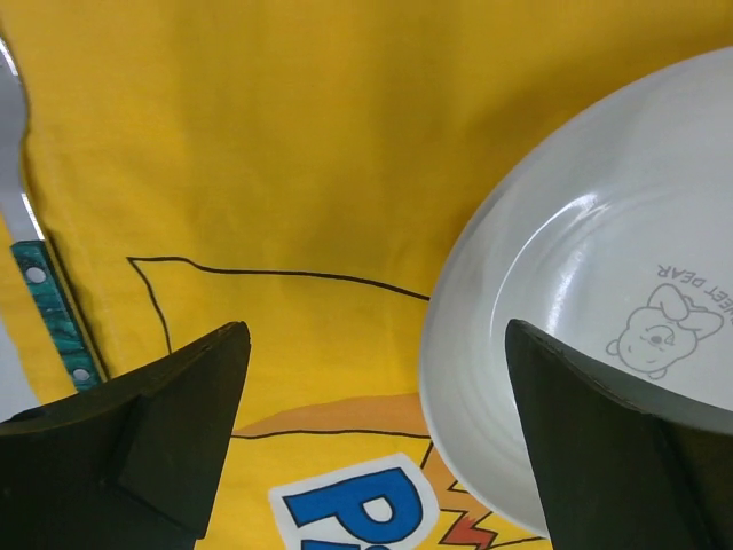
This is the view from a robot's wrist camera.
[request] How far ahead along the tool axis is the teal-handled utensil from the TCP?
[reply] ~2.8 centimeters
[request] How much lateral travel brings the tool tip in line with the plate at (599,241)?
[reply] Right by 8.0 centimeters
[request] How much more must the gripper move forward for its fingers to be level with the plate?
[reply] ~3.1 centimeters
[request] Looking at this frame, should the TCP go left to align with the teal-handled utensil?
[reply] Yes
